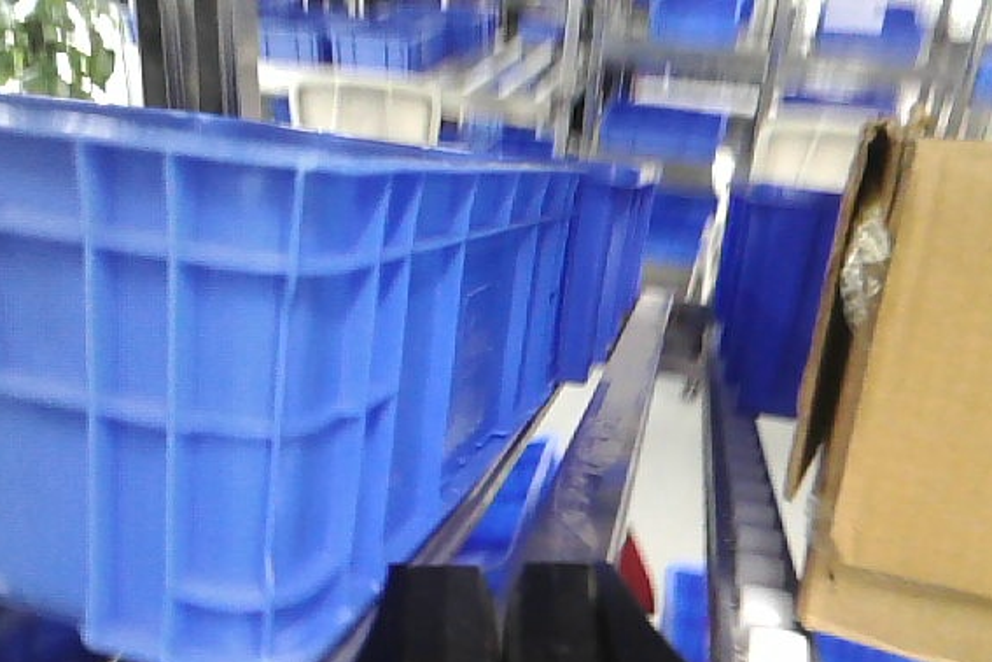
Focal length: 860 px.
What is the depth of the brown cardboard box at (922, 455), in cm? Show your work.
True span ≈ 20.5 cm
Edge pixels: (922, 139), (922, 661)
Span in the image = 661 − 139 = 522 px
Depth = focal length × true span / span in the image = 860 × 20.5 / 522 = 33.8 cm
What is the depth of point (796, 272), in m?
0.61
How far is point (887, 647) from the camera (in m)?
0.36
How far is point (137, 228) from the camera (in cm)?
23.8
